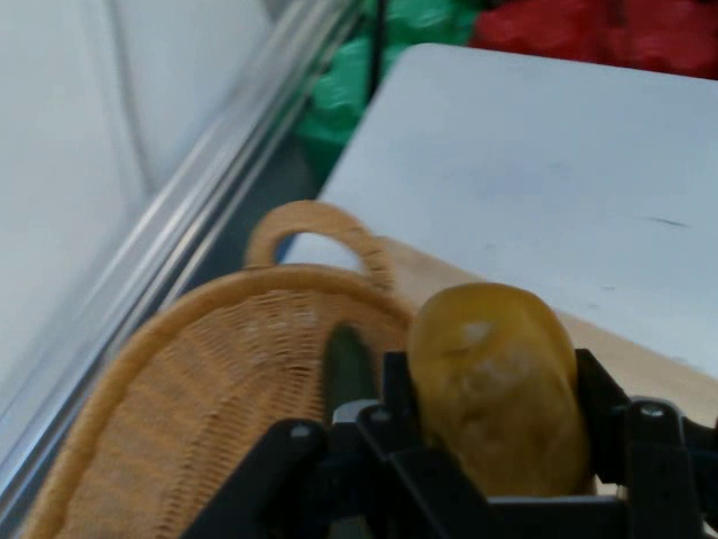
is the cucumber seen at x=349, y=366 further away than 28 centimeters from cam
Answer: yes
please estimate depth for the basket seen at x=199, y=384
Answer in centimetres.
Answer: 51.3 centimeters
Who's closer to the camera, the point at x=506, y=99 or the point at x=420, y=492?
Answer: the point at x=420, y=492
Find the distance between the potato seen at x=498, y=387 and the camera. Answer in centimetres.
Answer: 14.8 centimeters
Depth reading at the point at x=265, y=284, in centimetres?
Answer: 50.4 centimeters
